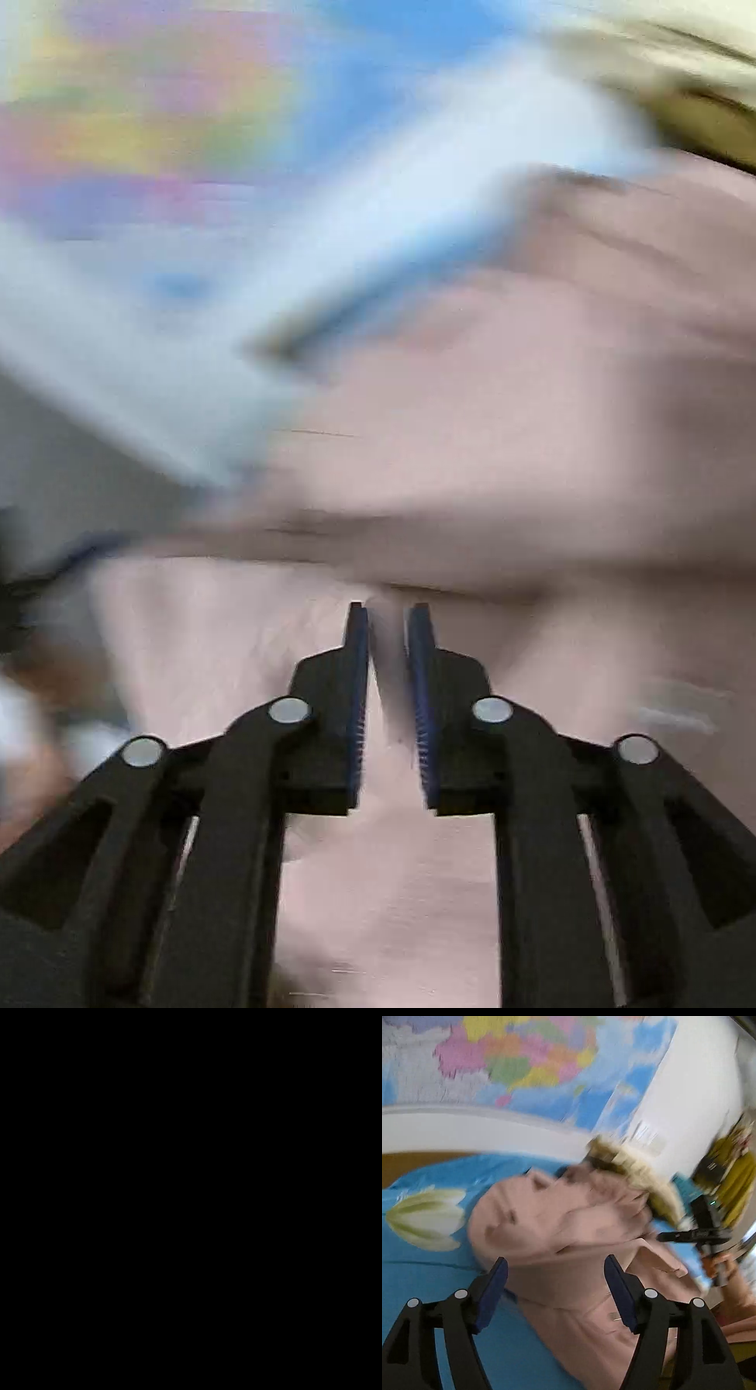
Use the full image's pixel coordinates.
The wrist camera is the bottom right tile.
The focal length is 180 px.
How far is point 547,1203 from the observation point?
0.35m

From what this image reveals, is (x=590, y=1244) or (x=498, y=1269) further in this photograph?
(x=590, y=1244)

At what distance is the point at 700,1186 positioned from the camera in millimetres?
1085

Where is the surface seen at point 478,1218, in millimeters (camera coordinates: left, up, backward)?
(133, -22, -238)

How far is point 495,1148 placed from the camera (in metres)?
0.39

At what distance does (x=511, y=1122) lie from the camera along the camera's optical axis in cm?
36.2

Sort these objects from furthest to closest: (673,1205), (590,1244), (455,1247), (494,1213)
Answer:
(673,1205)
(590,1244)
(494,1213)
(455,1247)

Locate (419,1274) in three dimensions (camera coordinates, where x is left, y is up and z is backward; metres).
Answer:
(0.192, -0.089, -0.155)

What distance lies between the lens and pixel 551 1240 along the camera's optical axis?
26.7cm

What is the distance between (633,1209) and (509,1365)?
45.3cm

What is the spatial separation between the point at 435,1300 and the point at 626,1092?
633mm

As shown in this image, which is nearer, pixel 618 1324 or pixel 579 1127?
pixel 618 1324

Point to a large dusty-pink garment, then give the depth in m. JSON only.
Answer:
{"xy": [569, 1223], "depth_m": 0.326}

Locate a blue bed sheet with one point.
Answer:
[405, 1274]

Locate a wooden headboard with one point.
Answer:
[399,1166]

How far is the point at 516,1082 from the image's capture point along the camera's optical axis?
0.991 feet

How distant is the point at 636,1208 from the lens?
0.47 metres

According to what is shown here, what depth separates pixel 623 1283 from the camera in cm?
8.2

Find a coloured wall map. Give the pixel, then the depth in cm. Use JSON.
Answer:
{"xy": [525, 1064], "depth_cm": 28.2}

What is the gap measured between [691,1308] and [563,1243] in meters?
0.23

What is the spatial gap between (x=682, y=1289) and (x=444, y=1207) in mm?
541
